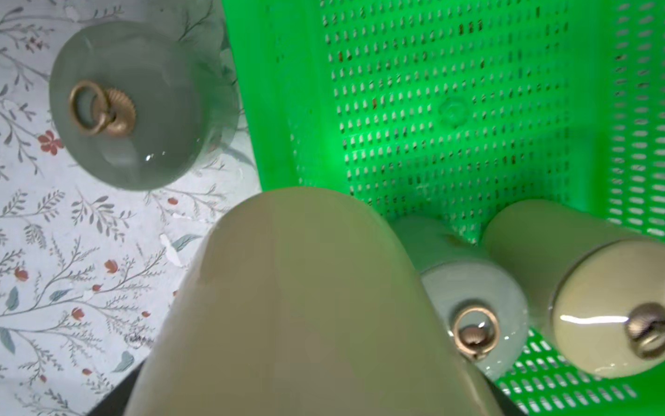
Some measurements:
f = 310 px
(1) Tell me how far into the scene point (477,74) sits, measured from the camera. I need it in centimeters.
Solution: 22.7 cm.
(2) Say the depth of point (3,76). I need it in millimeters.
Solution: 218 mm.
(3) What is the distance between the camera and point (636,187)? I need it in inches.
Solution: 9.0 in.
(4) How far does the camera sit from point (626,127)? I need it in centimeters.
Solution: 22.5 cm.
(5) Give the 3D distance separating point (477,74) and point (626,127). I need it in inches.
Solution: 4.2 in.
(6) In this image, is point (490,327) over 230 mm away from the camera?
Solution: No.
